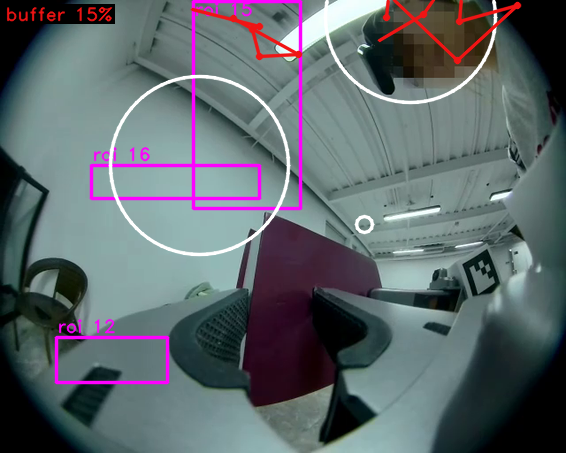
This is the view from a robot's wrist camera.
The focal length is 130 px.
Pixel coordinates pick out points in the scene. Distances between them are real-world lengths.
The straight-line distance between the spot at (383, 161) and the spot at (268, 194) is 1.82 m.
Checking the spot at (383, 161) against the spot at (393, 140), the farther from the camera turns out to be the spot at (383, 161).
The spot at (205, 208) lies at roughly 1.19 m from the camera.
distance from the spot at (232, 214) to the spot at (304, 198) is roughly 1.38 m
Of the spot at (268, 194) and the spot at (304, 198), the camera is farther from the spot at (304, 198).
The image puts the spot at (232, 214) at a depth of 1.38 m.
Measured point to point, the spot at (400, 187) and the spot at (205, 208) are 3.07 m apart.
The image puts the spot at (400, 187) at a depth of 1.94 m.
